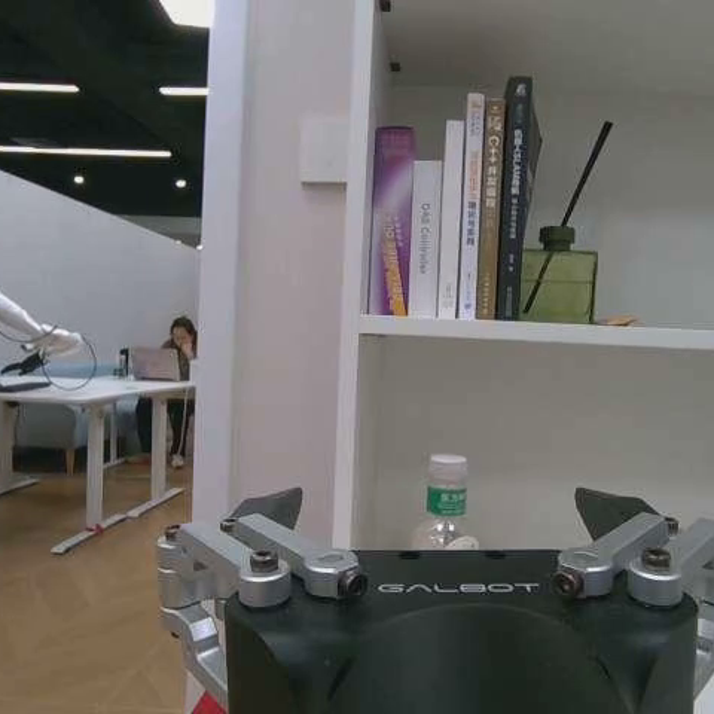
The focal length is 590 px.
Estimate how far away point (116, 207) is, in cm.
575.4
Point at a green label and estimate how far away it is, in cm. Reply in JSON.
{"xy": [445, 502], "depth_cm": 59.0}
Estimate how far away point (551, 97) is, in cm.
77.8
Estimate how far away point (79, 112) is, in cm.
572.3
